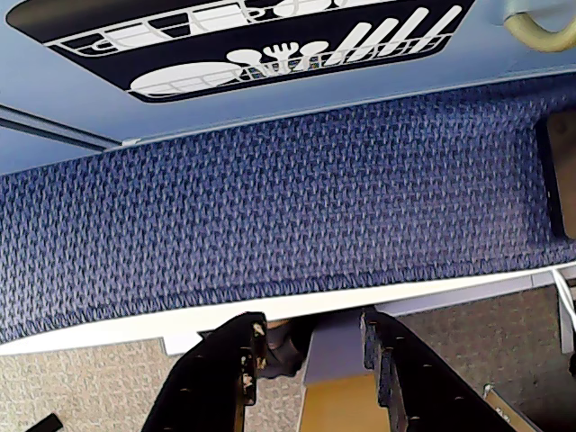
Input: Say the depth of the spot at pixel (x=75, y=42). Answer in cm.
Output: Close to 15.1 cm.
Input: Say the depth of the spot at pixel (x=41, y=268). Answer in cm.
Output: Close to 29.2 cm.
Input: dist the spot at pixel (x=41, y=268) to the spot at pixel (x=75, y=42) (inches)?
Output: The distance is about 6.9 in.
